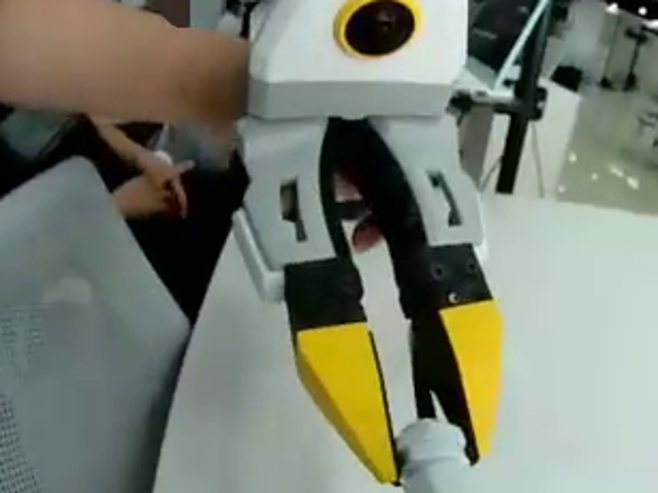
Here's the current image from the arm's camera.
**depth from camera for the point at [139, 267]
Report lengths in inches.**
approximately 13.3 in

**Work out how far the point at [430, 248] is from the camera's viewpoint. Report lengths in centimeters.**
approximately 14.7 cm

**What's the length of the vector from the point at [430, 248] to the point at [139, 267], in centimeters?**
approximately 26.6 cm

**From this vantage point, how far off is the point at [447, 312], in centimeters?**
approximately 13.4 cm

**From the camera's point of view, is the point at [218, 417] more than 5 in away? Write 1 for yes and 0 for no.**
1

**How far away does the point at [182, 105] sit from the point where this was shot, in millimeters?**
approximately 249 mm

